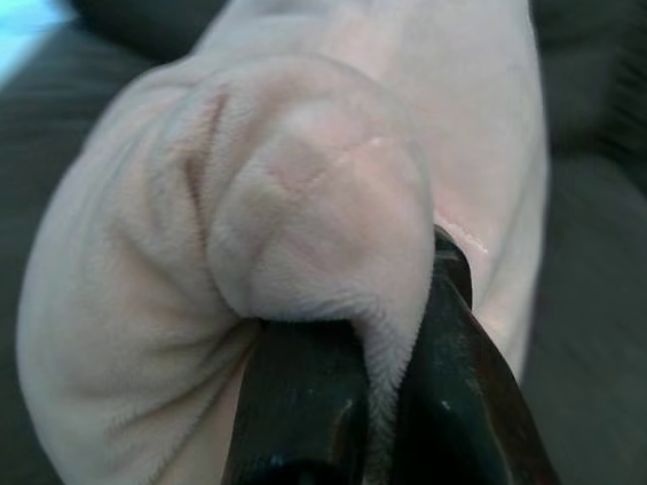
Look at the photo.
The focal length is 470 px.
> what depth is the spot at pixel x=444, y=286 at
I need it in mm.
65
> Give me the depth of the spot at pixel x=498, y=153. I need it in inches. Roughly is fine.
5
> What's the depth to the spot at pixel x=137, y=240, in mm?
72
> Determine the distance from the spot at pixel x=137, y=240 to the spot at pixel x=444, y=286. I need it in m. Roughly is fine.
0.05
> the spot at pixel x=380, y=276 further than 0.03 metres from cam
Yep.
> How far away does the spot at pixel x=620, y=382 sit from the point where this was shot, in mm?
376
